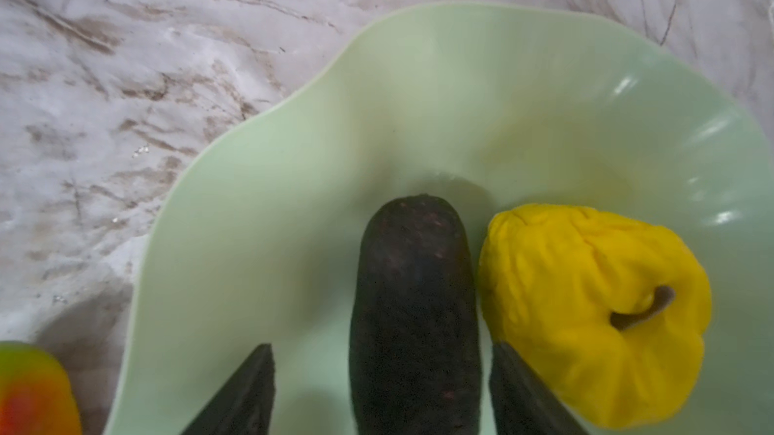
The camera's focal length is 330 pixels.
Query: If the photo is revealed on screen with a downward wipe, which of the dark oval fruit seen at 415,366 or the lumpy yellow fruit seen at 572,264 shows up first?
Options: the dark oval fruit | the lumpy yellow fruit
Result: the lumpy yellow fruit
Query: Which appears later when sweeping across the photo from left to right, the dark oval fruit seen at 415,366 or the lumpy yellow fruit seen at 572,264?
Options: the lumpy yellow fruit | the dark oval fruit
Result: the lumpy yellow fruit
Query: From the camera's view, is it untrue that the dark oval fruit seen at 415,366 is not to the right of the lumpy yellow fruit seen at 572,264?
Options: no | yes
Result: no
